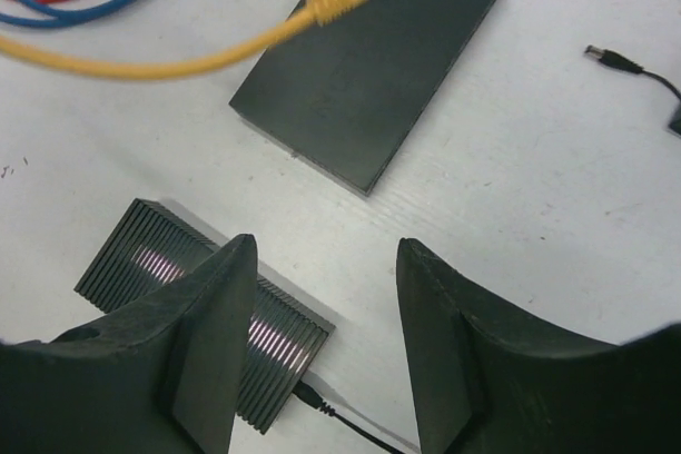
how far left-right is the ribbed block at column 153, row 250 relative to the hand 10.3 cm left
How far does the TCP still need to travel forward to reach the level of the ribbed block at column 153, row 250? approximately 7.0 cm
